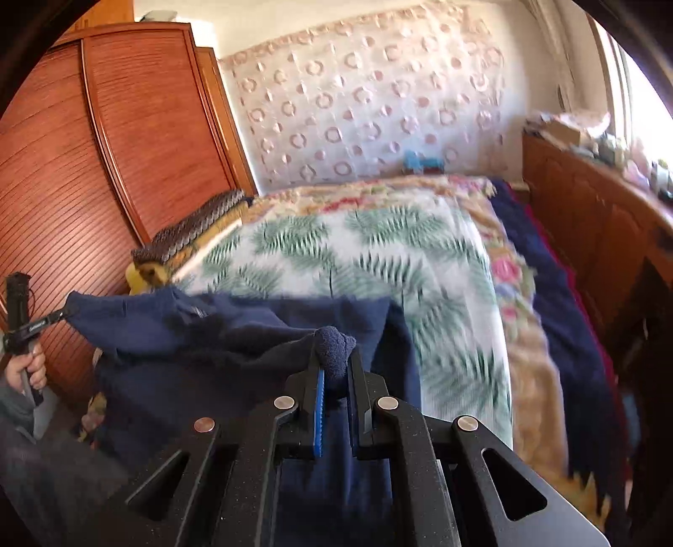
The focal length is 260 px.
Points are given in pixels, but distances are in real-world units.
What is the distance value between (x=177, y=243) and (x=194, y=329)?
0.296 metres

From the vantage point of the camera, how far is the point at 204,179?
1.135m

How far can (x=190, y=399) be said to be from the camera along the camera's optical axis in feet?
0.595

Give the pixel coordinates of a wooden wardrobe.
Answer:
(105, 147)

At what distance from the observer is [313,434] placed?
67 millimetres

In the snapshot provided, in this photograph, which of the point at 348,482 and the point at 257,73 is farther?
the point at 257,73

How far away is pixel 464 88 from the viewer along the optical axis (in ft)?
4.388

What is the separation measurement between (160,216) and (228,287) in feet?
2.738

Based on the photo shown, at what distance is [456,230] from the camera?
367 mm

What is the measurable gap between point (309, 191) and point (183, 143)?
76.4cm

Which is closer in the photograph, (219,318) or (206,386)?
(206,386)

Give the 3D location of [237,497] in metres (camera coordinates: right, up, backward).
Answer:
(-0.021, -0.045, -0.040)

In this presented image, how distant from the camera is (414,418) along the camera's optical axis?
0.068m

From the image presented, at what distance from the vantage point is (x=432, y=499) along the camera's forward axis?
0.040m

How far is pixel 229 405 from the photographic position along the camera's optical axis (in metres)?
0.172

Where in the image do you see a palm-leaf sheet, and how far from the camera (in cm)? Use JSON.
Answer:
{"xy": [379, 261], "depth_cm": 35.1}

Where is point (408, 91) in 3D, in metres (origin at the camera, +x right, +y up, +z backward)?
(0.538, 1.463, -1.509)

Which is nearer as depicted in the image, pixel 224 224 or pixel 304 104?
pixel 224 224

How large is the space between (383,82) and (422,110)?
0.364 meters
